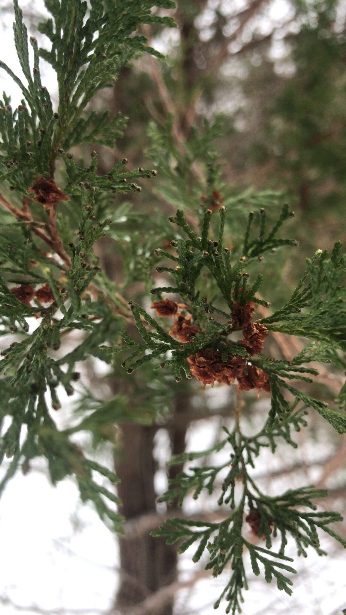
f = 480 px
From where the camera is, is the cluster of brown cones located at (214, 358) the more distant one compared to pixel (265, 242)? (yes/no)

No.

Quick sanity check: pixel (10, 368) more than 3 inches out from the camera? (yes/no)

Yes.

What's the distance from my viewpoint to pixel (71, 2)? Use a full sentence.

Looking through the camera, pixel (71, 2) is about 4.7 inches away.

How much is the distance from the cluster of brown cones located at (214, 358) to pixel (10, 368)? Use a full sentence.

The vector from the cluster of brown cones located at (214, 358) to pixel (10, 368) has a length of 2.0 inches.

Pixel (21, 405) is how far from the camera? Use a full sentence.

From the lens, pixel (21, 405) is about 5.2 inches away.

